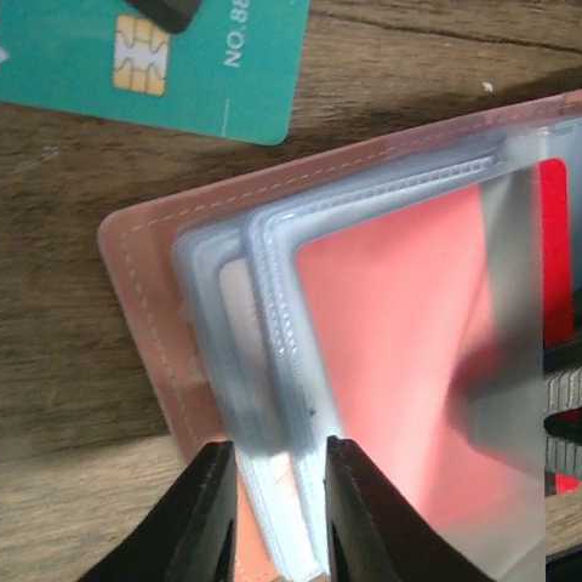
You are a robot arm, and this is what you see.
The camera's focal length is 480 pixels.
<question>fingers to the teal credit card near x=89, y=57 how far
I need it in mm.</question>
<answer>81 mm</answer>
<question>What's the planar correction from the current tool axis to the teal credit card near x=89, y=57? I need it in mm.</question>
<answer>left: 31 mm and up: 74 mm</answer>
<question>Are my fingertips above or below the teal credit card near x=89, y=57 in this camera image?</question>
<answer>below</answer>
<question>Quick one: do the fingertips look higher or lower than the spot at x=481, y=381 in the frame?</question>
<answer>lower</answer>
